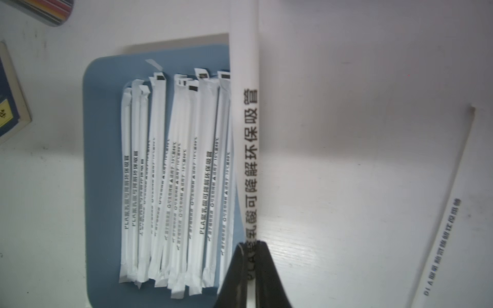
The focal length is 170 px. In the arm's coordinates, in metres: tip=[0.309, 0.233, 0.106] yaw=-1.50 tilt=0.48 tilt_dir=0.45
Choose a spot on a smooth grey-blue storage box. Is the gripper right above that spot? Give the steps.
Smooth grey-blue storage box: pixel (110, 72)
Going straight down, the gripper lands at: (247, 252)
Error right in the picture: about -0.179 m
Error up in the picture: about 0.136 m
Picture right, in the arm's axes = (cos(yaw), sin(yaw)) = (cos(-1.50), sin(-1.50)) = (0.071, -0.997)
Picture up, in the arm's axes = (-sin(yaw), cos(yaw)) = (0.997, 0.071)
Move = error right * picture right + error up * picture up = -0.179 * (0.071, -0.997) + 0.136 * (0.997, 0.071) = (0.123, 0.188) m
Goal = tip + move = (0.309, 0.233) + (0.123, 0.188) = (0.432, 0.421) m
Length of the move = sqrt(0.123^2 + 0.188^2) = 0.225 m
Lined up (within 0.02 m)? 0.225 >= 0.02, so no
